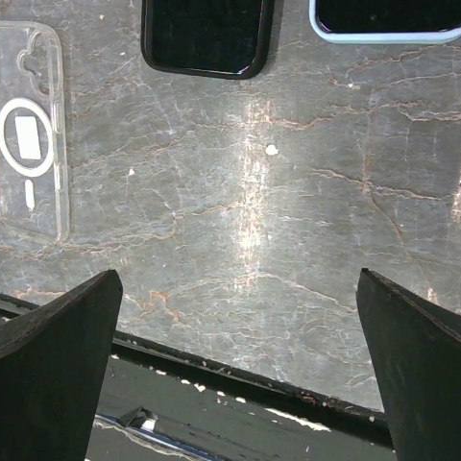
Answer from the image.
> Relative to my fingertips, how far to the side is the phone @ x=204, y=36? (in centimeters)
Left: 1.8 centimeters
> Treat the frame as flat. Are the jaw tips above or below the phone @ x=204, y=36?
Below
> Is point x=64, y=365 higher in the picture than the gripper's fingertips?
Nope
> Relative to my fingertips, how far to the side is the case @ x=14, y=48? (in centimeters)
Left: 15.2 centimeters
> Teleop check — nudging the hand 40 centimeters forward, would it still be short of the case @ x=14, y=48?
Nope
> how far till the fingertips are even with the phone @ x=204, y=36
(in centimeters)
~14.3 centimeters
